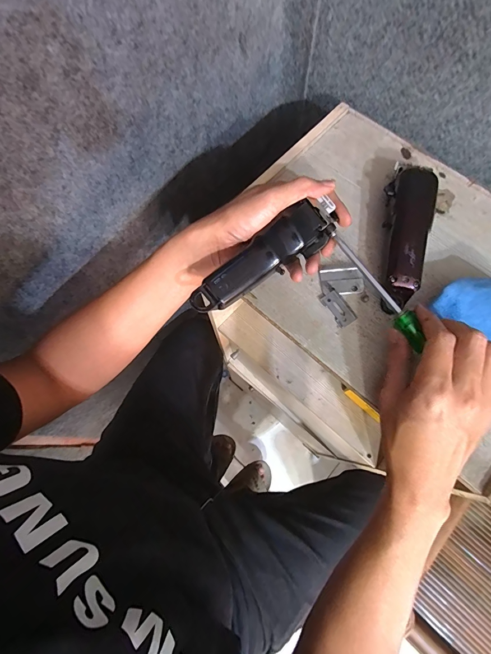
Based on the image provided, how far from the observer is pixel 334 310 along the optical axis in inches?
14.37

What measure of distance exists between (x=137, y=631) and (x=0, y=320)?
0.378 metres

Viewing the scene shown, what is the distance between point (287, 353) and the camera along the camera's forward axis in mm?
628

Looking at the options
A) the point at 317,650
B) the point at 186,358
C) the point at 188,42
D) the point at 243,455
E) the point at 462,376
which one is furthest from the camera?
the point at 243,455

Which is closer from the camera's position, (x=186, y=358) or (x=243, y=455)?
(x=186, y=358)

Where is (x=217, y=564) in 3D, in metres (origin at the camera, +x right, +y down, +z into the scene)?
(-0.034, 0.286, 0.403)

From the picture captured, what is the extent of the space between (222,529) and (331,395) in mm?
286

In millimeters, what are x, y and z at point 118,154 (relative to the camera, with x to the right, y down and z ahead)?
(-152, -206, 400)

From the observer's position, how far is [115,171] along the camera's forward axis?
411mm

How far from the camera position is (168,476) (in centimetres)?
52.4

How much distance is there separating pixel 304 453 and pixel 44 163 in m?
1.074

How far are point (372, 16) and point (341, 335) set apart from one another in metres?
0.378

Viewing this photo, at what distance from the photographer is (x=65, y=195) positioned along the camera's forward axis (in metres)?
0.384

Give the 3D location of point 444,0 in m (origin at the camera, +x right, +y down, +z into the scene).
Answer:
(0.202, -0.331, 0.338)

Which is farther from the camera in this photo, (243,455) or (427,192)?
(243,455)

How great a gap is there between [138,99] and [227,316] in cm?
37.2

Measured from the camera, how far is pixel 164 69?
14.84 inches

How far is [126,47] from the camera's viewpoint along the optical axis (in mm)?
329

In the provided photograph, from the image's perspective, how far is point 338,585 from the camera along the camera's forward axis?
0.329 metres

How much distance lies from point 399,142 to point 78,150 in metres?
0.388

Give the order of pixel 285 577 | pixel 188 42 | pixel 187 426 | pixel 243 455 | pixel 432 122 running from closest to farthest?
pixel 188 42
pixel 432 122
pixel 285 577
pixel 187 426
pixel 243 455

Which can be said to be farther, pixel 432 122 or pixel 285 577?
pixel 285 577

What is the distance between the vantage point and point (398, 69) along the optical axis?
1.352 feet
